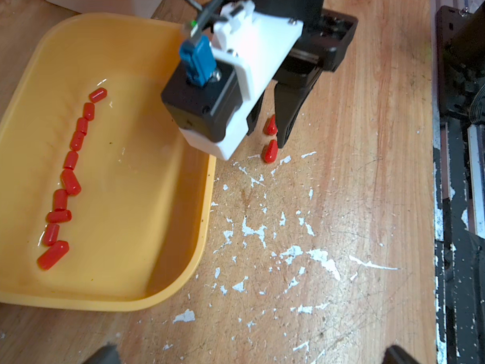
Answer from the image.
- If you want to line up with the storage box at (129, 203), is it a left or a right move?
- left
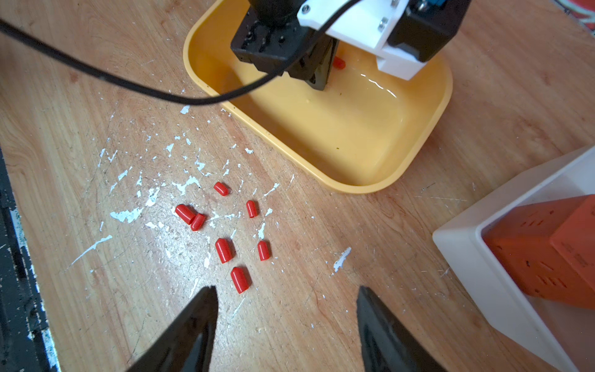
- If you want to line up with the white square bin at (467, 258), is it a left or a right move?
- right
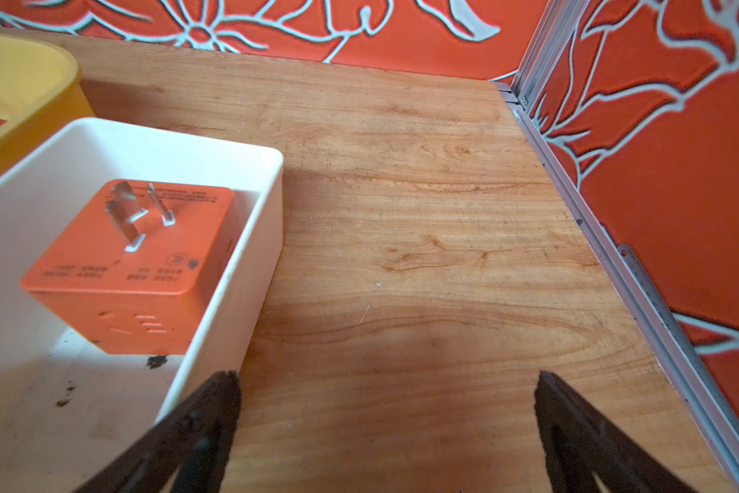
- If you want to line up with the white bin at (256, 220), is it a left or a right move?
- left
